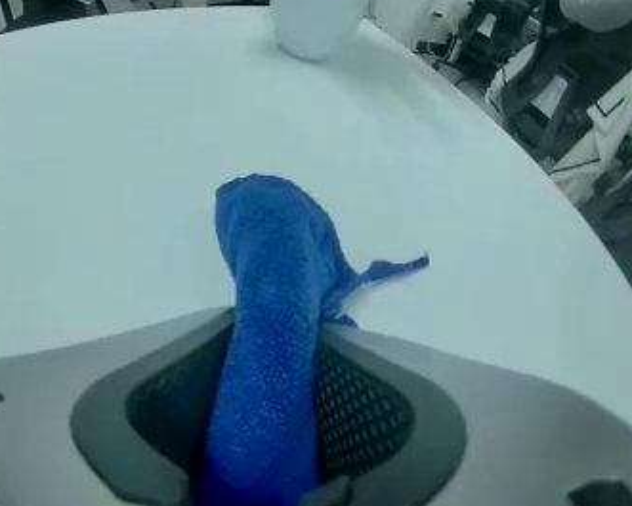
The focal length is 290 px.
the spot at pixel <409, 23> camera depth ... 190.7 centimetres
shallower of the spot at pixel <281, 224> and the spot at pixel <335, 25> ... the spot at pixel <281, 224>
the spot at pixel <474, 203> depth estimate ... 19.0 centimetres
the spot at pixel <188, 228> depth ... 13.0 centimetres
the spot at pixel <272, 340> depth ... 8.3 centimetres
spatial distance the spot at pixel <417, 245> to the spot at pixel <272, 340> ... 10.7 centimetres
